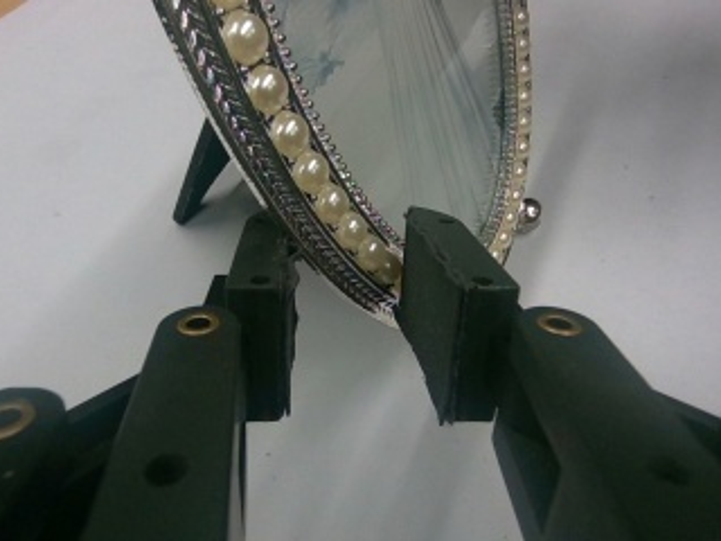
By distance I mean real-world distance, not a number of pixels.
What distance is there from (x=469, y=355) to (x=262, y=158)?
0.047 m

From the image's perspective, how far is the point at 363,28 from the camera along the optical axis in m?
0.100

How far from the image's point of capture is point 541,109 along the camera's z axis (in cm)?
22.1

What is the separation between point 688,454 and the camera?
0.184 ft

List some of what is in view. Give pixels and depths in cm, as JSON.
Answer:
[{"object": "dark stand leg", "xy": [203, 170], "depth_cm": 18.0}]

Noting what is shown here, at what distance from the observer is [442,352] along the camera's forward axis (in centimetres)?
8.4

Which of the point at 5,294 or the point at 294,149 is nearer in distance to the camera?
the point at 294,149

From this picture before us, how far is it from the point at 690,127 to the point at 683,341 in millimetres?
103

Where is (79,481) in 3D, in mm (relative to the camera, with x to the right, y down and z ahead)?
(-35, 26, 58)

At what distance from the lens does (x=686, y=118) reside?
21.5 centimetres

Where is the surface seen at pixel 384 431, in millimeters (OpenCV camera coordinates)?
(6, 47, 142)

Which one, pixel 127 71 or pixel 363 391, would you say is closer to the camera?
pixel 363 391

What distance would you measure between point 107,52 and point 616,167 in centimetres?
26.4

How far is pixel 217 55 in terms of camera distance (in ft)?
0.241

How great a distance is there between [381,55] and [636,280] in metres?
0.119

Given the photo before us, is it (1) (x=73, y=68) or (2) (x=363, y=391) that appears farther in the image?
(1) (x=73, y=68)

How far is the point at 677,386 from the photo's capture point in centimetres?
14.9

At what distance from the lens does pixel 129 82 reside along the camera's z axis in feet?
0.803
